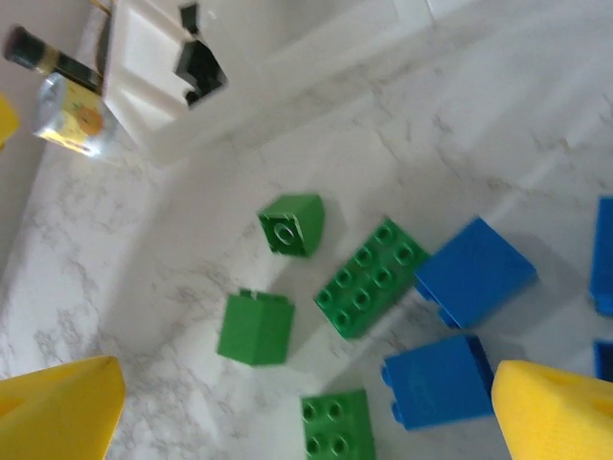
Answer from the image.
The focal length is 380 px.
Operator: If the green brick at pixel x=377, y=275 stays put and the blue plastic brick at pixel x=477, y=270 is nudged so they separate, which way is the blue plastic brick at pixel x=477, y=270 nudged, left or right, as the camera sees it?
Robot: Right.
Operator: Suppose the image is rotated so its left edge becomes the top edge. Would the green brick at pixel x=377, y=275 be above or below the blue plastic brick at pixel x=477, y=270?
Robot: Above.
